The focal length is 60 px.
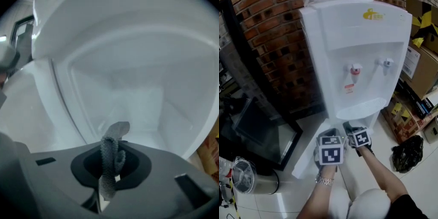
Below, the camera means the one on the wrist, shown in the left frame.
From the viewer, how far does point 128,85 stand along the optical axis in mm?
221

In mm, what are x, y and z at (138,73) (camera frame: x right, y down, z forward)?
(99, -126, 191)

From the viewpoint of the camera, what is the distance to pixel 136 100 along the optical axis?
0.778 feet

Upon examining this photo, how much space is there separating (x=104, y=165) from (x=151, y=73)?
0.274 metres

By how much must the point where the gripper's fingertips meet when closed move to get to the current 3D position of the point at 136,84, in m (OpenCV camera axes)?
(0.096, -0.143, 0.105)

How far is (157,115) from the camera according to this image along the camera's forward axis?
23.4 cm

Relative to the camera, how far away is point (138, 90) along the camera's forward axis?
0.218 metres

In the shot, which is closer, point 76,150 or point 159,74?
point 76,150

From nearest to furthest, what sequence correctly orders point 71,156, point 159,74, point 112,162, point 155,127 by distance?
point 71,156 → point 112,162 → point 159,74 → point 155,127

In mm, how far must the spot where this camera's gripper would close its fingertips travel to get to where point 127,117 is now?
190

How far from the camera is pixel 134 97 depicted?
235mm

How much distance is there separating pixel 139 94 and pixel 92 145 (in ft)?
0.737

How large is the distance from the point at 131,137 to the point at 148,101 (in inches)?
7.12

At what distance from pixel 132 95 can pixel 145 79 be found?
73mm

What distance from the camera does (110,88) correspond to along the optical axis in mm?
236

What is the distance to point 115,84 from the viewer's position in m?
0.230

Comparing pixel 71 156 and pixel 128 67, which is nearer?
pixel 71 156

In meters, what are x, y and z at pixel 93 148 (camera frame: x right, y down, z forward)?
(-0.020, 0.048, 0.072)

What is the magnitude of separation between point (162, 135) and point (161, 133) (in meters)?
0.011

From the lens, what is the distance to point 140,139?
269 mm

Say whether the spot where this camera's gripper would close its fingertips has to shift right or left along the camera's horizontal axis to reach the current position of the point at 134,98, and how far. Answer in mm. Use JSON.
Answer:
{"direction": "right", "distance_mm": 99}

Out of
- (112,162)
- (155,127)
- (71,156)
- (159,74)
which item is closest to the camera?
(71,156)

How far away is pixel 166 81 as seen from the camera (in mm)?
170

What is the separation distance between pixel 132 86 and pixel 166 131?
0.224 meters

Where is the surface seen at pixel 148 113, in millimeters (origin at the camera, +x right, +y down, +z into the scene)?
(162, 16, 243)

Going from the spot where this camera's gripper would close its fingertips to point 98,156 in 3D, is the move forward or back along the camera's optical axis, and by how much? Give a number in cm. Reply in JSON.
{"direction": "back", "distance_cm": 3.8}

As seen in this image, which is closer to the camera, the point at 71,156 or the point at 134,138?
the point at 71,156
